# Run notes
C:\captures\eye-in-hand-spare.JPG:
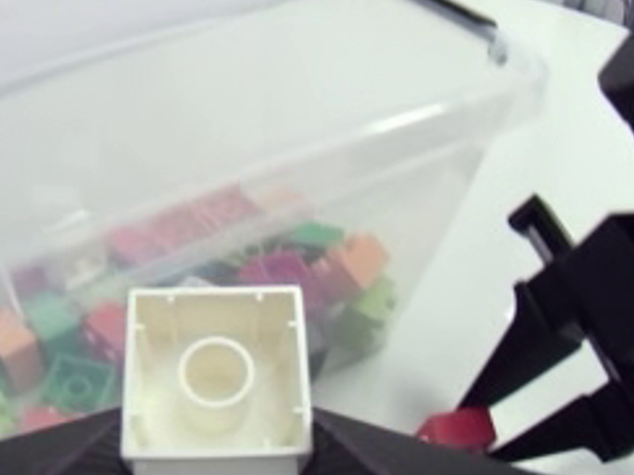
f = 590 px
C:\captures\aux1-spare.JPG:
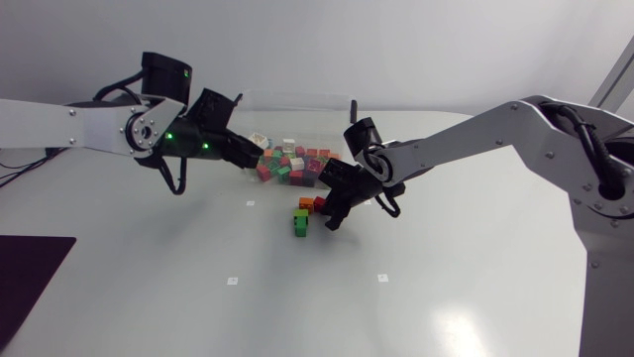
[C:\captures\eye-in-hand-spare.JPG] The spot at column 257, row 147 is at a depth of 37.5 cm.
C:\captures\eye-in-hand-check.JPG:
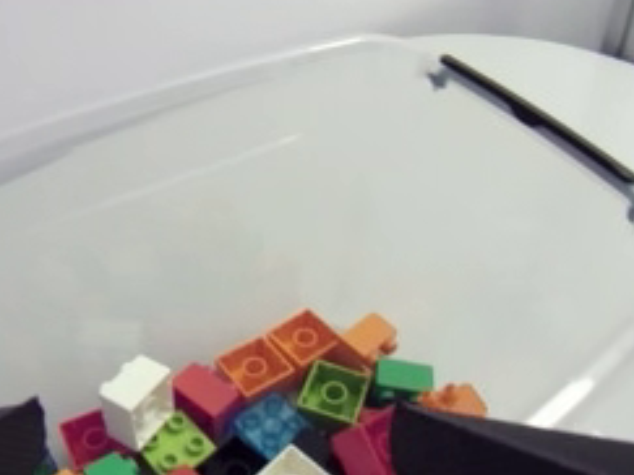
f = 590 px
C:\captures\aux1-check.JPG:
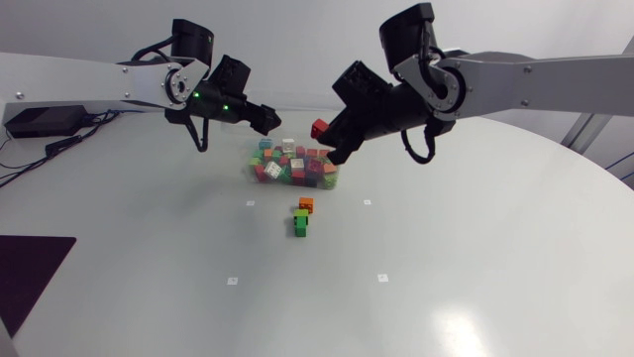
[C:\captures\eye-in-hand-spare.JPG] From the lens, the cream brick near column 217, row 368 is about 9.7 cm away.
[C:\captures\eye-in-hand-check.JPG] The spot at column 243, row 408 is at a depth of 29.3 cm.
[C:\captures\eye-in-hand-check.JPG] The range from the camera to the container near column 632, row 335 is 14.6 cm.
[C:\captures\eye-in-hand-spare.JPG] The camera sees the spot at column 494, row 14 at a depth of 76.3 cm.
